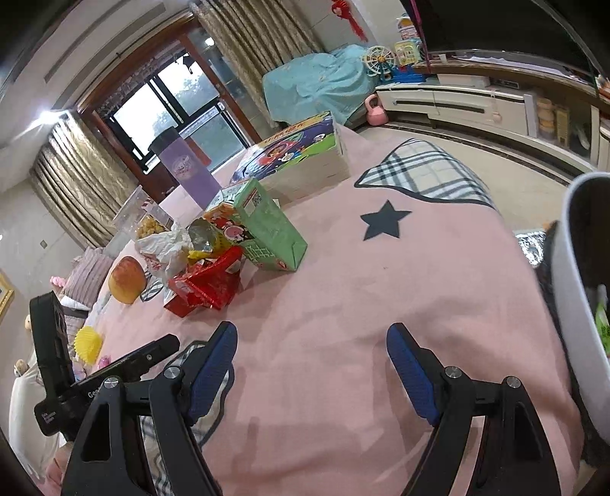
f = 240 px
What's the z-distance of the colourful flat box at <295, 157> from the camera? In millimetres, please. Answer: 272
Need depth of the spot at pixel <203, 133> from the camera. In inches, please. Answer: 123.0
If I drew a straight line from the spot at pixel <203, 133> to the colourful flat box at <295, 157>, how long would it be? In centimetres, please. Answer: 387.3
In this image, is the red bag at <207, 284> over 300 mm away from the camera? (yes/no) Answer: No
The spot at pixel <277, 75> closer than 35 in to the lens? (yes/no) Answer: No
